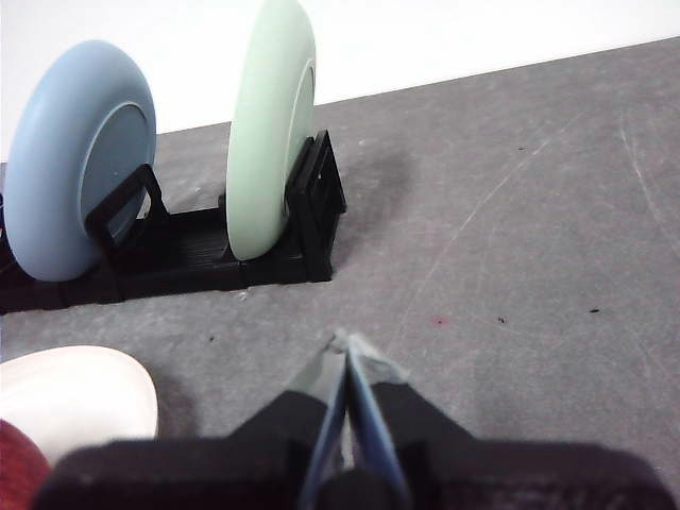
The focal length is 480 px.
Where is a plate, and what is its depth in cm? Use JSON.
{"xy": [86, 130], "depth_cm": 33.1}
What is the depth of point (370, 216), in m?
0.433
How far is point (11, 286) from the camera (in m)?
0.425
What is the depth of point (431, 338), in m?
0.293
